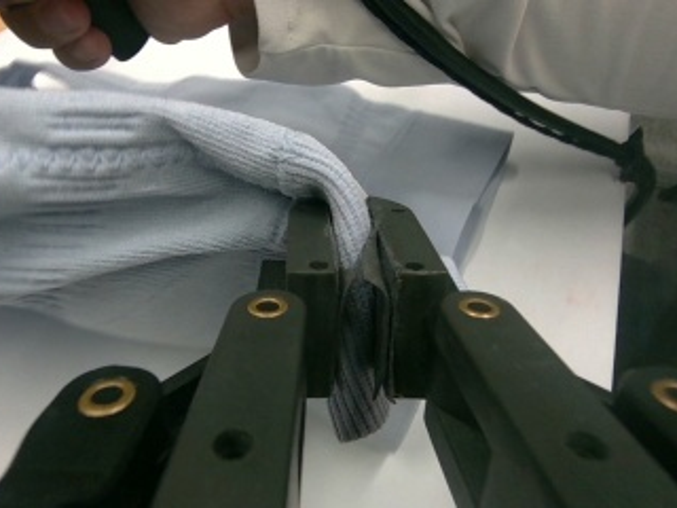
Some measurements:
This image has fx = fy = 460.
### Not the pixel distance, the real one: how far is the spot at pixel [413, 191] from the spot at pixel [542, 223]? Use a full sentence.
distance from the spot at pixel [413, 191] to the spot at pixel [542, 223] is roughly 6.7 centimetres

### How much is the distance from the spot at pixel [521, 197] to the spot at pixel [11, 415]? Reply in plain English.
Straight-line distance, the spot at pixel [521, 197] to the spot at pixel [11, 415]: 25.8 centimetres.

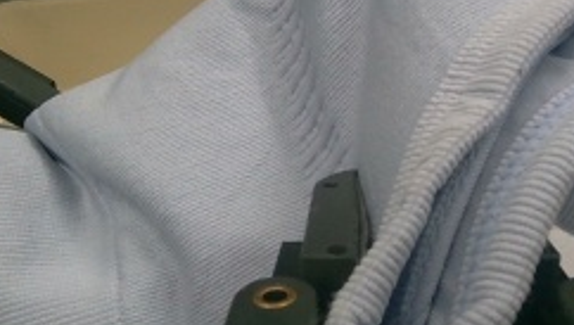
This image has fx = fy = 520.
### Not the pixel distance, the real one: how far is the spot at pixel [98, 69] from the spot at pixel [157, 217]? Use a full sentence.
distance from the spot at pixel [98, 69] to the spot at pixel [157, 217] is roughly 34.1 centimetres

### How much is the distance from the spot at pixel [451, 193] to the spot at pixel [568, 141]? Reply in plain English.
Straight-line distance, the spot at pixel [451, 193] to the spot at pixel [568, 141]: 1.9 centimetres.

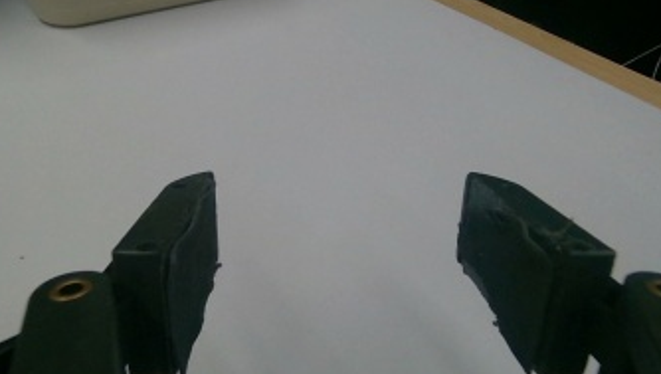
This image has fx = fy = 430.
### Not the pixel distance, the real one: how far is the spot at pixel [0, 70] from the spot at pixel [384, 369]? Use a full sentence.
distance from the spot at pixel [0, 70] to the spot at pixel [384, 369] is roughly 31.5 centimetres

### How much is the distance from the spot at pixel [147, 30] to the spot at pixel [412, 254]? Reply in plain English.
Straight-line distance, the spot at pixel [147, 30] to the spot at pixel [412, 254]: 28.3 centimetres.

